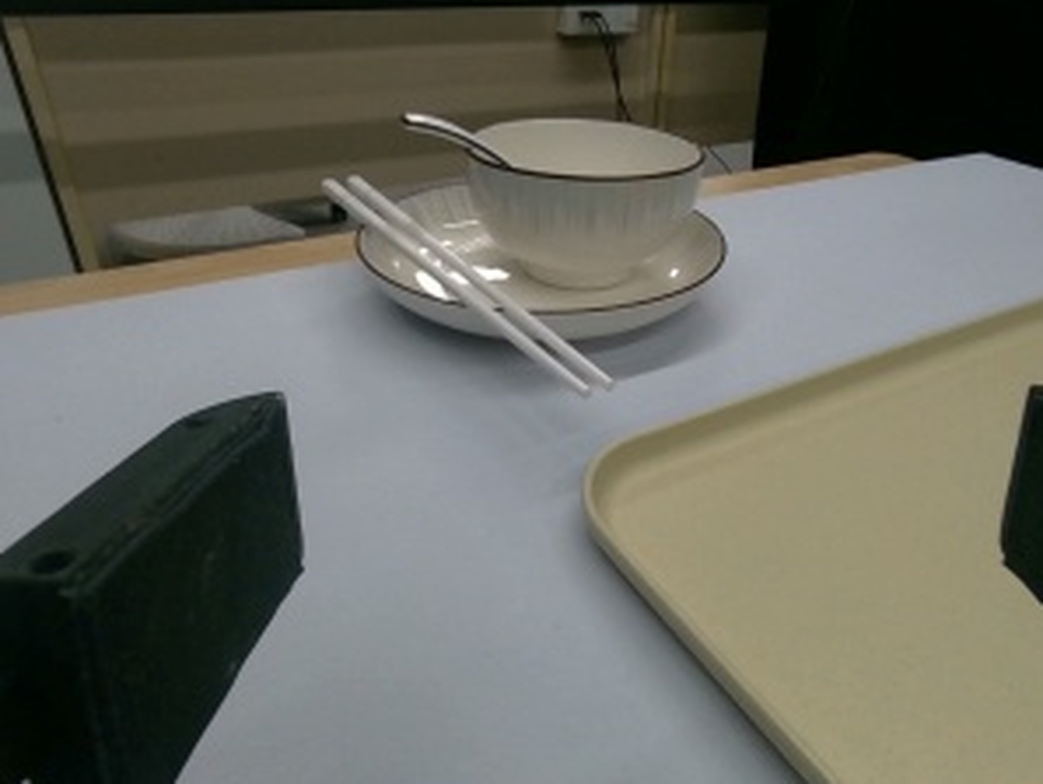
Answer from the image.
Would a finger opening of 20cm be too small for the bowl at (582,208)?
No

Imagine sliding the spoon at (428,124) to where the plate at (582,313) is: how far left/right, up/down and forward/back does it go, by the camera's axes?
Right 6.7cm, down 8.6cm, back 2.8cm

